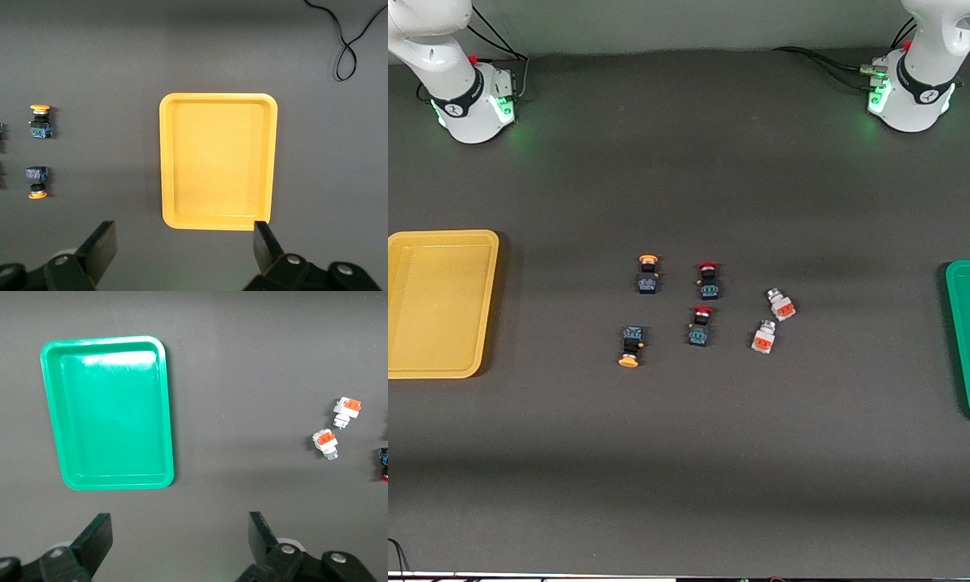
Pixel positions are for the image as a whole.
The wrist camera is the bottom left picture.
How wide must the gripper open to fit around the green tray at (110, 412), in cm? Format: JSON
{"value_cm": 26.4}

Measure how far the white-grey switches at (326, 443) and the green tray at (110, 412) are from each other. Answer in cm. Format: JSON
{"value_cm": 48.1}

